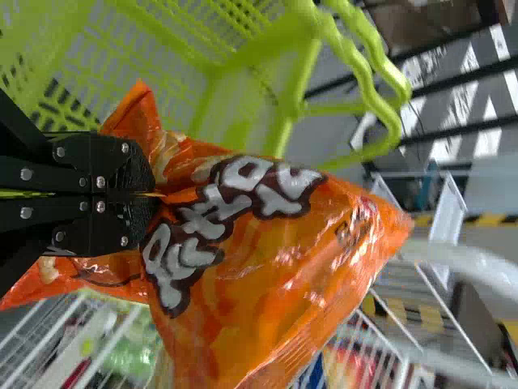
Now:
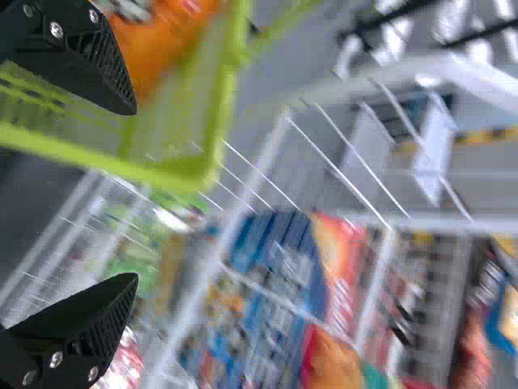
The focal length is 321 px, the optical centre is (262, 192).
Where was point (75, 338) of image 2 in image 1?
on the gripper
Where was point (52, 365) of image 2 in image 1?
on the gripper
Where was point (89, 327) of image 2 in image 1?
on the gripper
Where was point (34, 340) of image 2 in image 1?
on the gripper
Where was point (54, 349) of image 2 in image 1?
on the gripper
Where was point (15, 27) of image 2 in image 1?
on the gripper
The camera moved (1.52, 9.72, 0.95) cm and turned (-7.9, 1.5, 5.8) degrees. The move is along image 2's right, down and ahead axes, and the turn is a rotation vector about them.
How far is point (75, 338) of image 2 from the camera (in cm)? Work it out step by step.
In image 1: it moves with the camera, so can't triangulate
Depth by eye ≈ 11.6 cm
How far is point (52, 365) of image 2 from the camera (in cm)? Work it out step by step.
In image 1: it moves with the camera, so can't triangulate
Depth by eye ≈ 10.3 cm
